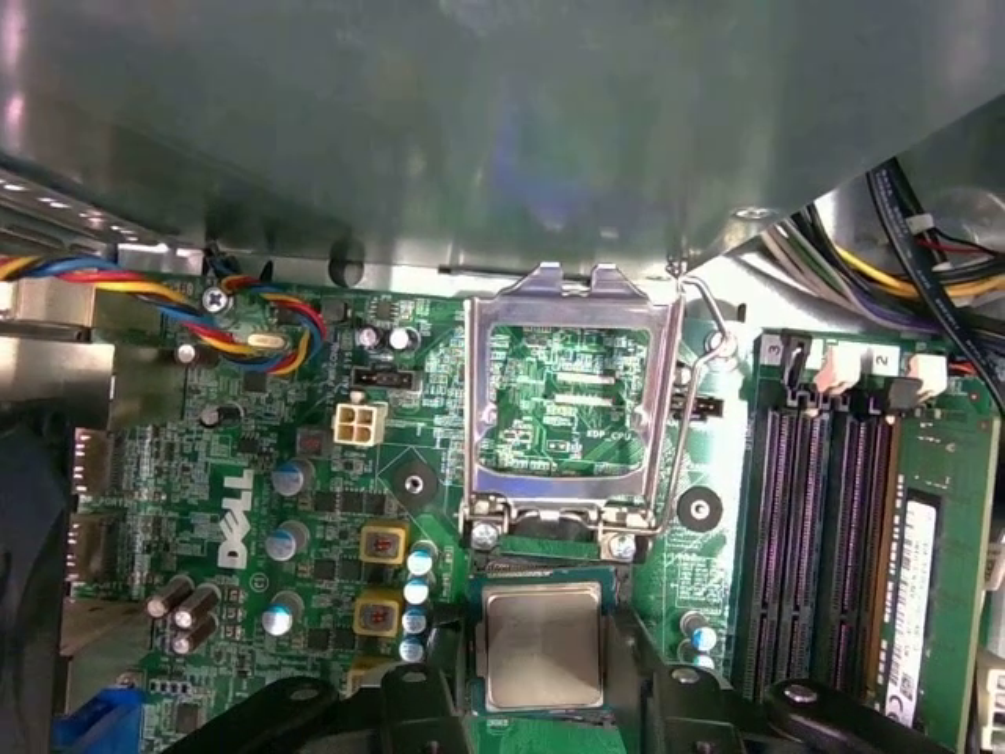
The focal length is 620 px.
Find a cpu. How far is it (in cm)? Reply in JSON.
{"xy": [545, 649], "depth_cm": 15.3}
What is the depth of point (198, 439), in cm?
16.2
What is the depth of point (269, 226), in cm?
13.4
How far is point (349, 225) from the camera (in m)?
0.127
